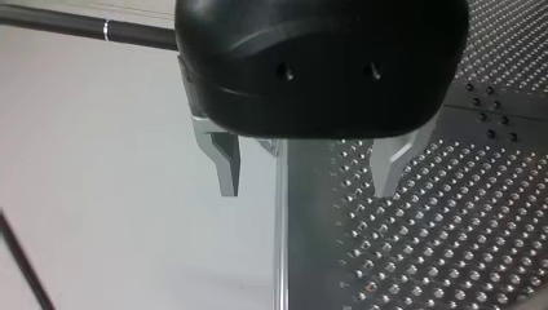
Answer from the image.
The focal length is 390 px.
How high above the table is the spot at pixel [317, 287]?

15 mm

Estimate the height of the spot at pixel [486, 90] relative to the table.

17 mm

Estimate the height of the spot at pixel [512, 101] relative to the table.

15 mm

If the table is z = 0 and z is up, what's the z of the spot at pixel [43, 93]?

0 mm

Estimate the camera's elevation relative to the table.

321 mm

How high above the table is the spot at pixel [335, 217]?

16 mm

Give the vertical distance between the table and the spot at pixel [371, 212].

16 mm

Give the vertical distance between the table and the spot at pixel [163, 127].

0 mm

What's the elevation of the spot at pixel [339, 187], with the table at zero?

17 mm

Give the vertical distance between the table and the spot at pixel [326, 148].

18 mm

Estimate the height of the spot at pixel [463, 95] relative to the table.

17 mm

